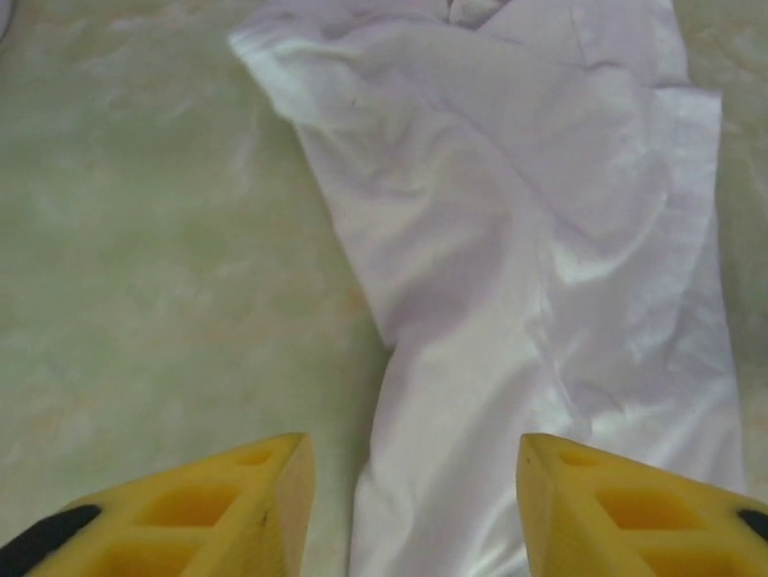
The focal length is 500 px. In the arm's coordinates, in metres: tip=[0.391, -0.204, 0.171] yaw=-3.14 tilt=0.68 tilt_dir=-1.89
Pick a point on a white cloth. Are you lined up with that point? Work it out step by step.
White cloth: pixel (515, 168)
Going straight down, the gripper lands at: (335, 370)
Error right in the picture ~ 0.093 m
Error up in the picture ~ 0.109 m
Picture right, in the arm's axes = (cos(yaw), sin(yaw)) = (cos(-3.14), sin(-3.14)) = (-1.000, -0.002)
Picture up, in the arm's axes = (-sin(yaw), cos(yaw)) = (0.002, -1.000)
Move = error right * picture right + error up * picture up = 0.093 * (-1.000, -0.002) + 0.109 * (0.002, -1.000) = (-0.093, -0.109) m
New position = tip + move = (0.391, -0.204) + (-0.093, -0.109) = (0.298, -0.313) m
Distance to move = sqrt((-0.093)**2 + (-0.109)**2) = 0.143 m
Lined up (within 0.02 m)? 0.143 >= 0.02, so no
